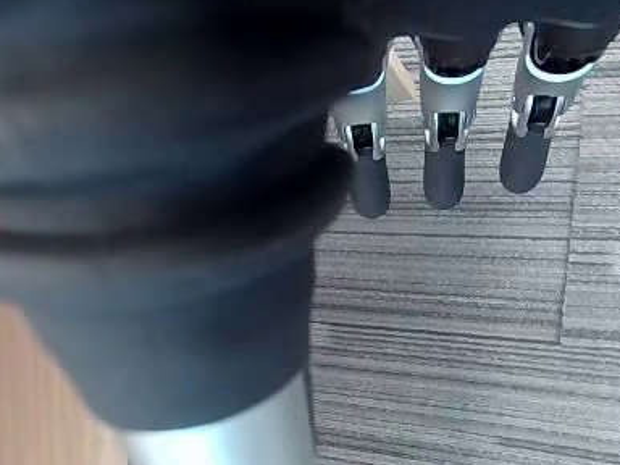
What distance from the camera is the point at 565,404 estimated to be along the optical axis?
483 millimetres

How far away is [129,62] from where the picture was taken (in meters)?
0.046

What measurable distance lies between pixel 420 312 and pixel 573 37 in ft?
1.580

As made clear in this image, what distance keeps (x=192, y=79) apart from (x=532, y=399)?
1.821 ft

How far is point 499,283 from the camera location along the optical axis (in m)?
0.530

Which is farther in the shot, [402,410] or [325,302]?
[325,302]

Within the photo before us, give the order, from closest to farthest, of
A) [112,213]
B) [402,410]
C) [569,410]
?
1. [112,213]
2. [569,410]
3. [402,410]

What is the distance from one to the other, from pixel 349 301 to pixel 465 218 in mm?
174

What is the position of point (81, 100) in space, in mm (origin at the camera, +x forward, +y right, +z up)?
(46, -19, 11)

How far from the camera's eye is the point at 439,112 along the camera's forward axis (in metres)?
0.161

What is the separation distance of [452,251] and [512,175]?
0.384 meters

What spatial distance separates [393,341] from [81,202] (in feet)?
1.829

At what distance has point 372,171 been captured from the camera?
0.173 m

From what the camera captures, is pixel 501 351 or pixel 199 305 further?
pixel 501 351

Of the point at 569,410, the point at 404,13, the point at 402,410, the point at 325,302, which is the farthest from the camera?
the point at 325,302

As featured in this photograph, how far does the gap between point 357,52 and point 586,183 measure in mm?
517

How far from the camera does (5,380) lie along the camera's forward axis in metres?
0.741

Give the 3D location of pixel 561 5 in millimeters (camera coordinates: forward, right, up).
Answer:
(82, 41, 37)

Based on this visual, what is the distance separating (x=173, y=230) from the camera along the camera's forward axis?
5.0 cm

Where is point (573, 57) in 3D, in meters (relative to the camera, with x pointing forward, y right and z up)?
(0.120, 0.065, 0.043)

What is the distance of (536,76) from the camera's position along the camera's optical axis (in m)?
0.133

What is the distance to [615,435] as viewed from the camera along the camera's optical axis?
1.507 ft

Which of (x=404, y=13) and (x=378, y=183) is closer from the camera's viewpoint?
(x=404, y=13)
